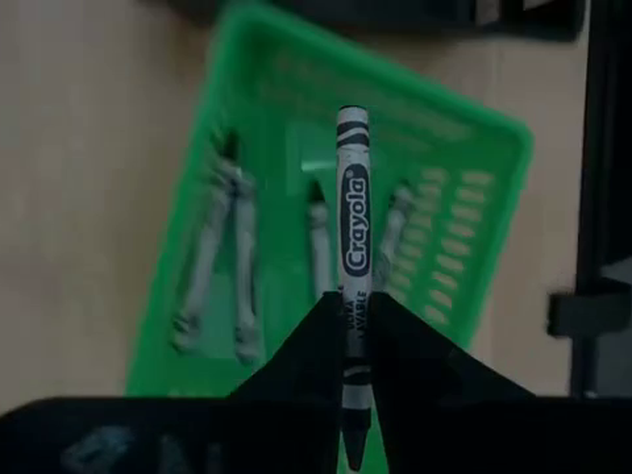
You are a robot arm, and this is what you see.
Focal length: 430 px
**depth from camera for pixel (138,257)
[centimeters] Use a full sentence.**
In this image, the depth of pixel (138,257) is roughly 16.8 centimeters.

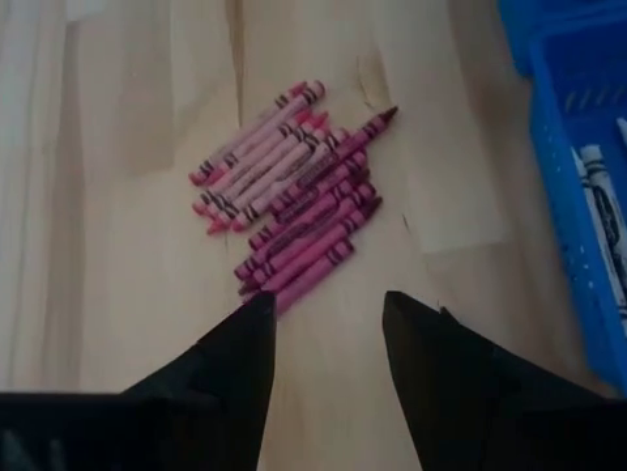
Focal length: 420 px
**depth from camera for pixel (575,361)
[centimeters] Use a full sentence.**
In this image, the depth of pixel (575,361) is roughly 18.9 centimeters.

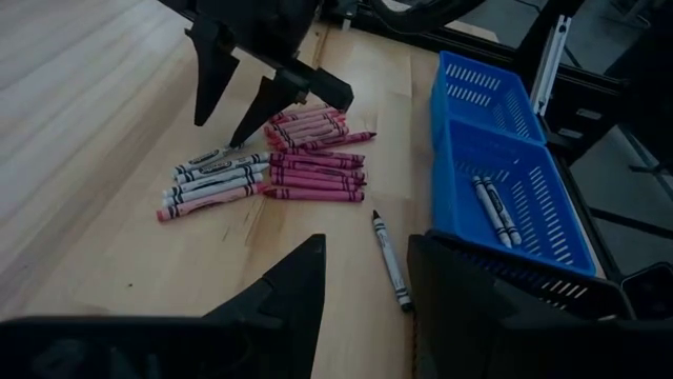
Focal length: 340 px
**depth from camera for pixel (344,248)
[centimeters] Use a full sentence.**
In this image, the depth of pixel (344,248) is roughly 27.8 centimeters.

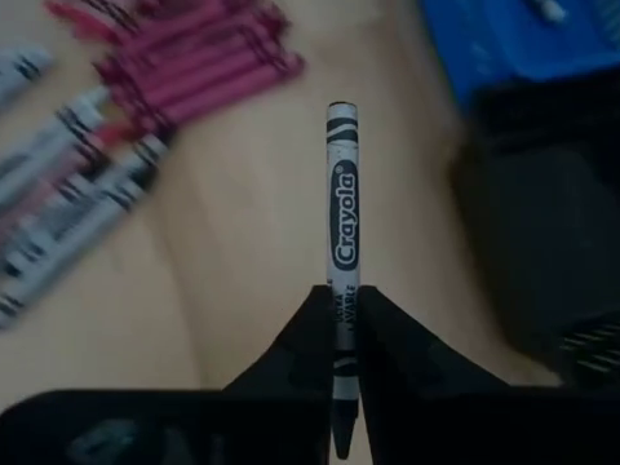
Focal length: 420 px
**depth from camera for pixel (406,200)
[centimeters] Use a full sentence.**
In this image, the depth of pixel (406,200) is roughly 19.3 centimeters.

